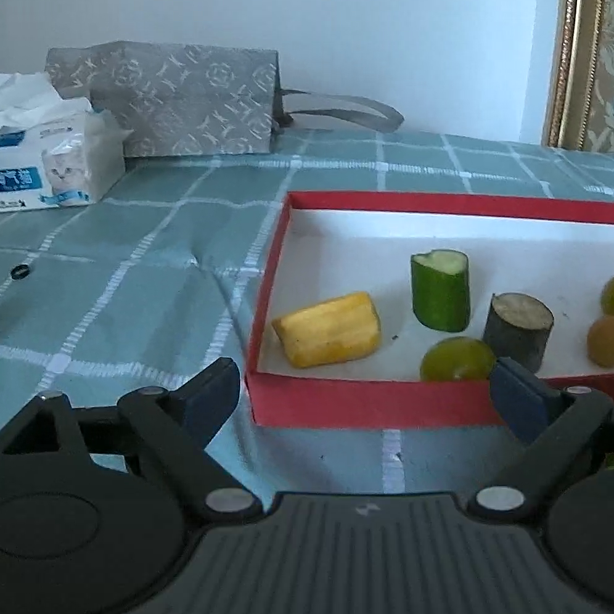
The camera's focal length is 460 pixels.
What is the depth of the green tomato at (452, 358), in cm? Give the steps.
Actual size ~ 3.2 cm
Opposite edges: (422, 359), (495, 357)
Apparent size = sqrt((495 - 422)**2 + (359 - 357)**2) = 73 px
Distance from the camera = focal length * actual size / apparent size = 460 * 3.2 / 73 = 20.2 cm
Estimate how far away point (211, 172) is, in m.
0.453
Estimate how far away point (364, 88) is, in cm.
75.5
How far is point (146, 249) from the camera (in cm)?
31.3
